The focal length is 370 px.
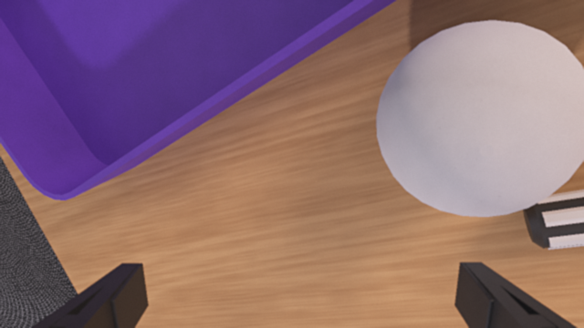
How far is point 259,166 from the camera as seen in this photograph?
0.20m

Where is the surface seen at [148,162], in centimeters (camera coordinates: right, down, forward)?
(-9.0, -0.1, 23.0)

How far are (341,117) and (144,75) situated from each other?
11.2cm

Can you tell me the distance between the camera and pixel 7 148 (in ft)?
0.65

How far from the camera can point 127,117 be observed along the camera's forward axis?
21.9cm

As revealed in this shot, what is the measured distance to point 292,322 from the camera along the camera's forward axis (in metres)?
0.24

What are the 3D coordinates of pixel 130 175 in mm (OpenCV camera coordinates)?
(-105, 7, 239)

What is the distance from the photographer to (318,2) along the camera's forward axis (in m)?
0.16

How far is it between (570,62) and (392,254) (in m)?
0.12

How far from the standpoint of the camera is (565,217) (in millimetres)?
143

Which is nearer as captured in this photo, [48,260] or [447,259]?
[447,259]

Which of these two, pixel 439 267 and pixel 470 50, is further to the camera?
pixel 439 267

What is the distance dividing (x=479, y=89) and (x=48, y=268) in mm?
2313

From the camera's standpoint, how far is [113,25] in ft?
0.66

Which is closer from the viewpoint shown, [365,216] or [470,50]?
[470,50]

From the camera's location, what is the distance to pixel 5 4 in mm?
221

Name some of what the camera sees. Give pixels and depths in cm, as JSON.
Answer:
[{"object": "ball", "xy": [484, 118], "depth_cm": 9.9}]

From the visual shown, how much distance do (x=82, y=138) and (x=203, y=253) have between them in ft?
0.35
